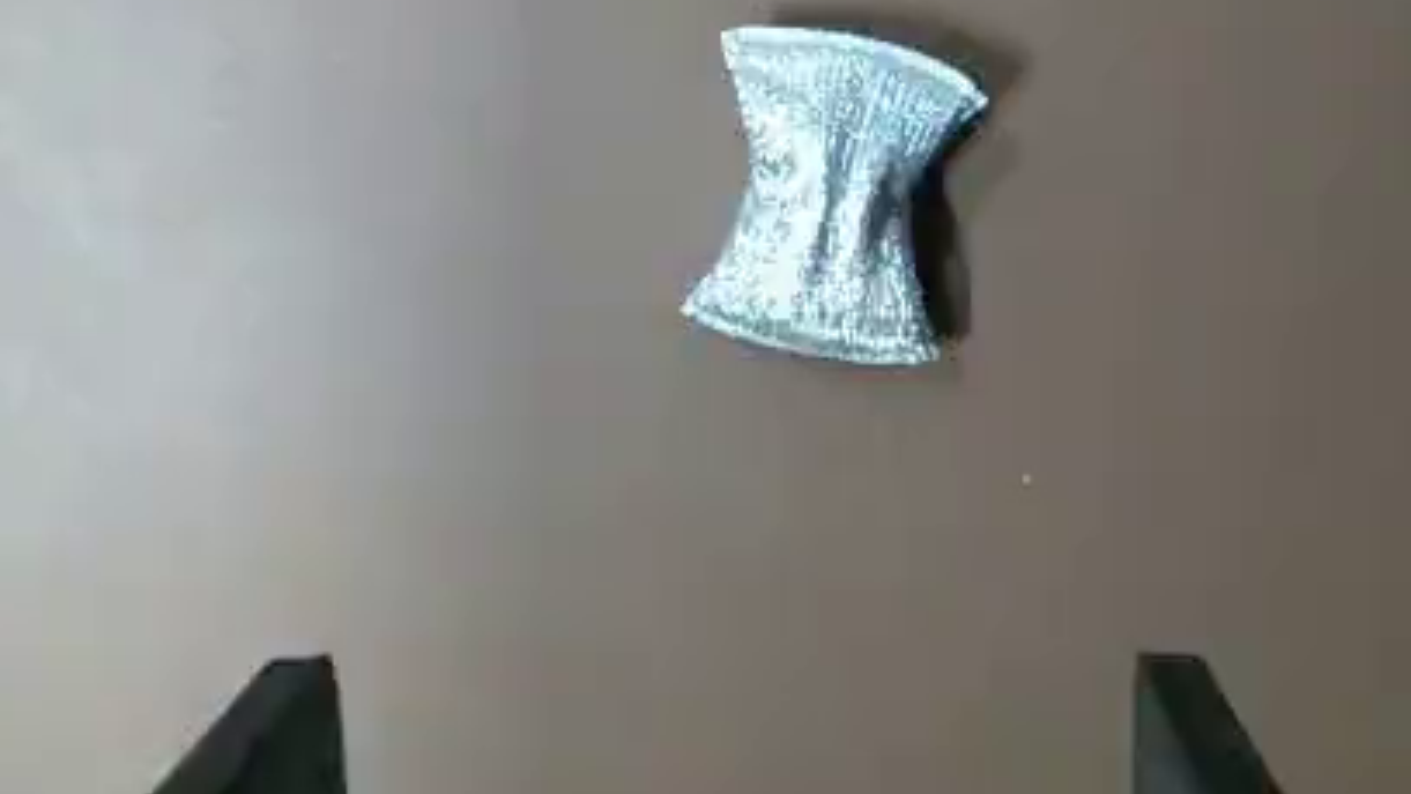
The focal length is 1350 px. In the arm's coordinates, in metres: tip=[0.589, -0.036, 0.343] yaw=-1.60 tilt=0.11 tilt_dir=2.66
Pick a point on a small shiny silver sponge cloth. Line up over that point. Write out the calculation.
Small shiny silver sponge cloth: at (844, 116)
Going straight down, the gripper lands at: (845, 160)
Offset right in the image ≈ 0.000 m
Offset up in the image ≈ 0.015 m
Image right, in the arm's axes = (cos(yaw), sin(yaw)) = (cos(-1.60), sin(-1.60)) = (-0.029, -1.000)
Image up, in the arm's axes = (-sin(yaw), cos(yaw)) = (1.000, -0.029)
Move = offset right * image right + offset up * image up = 0.000 * (-0.029, -1.000) + 0.015 * (1.000, -0.029) = (0.015, 0.000) m
Goal = tip + move = (0.589, -0.036) + (0.015, 0.000) = (0.604, -0.036) m
Length of the move = sqrt(0.015^2 + 0.000^2) = 0.015 m
Lined up to begin with (within 0.02 m)? 0.015 < 0.02, so yes
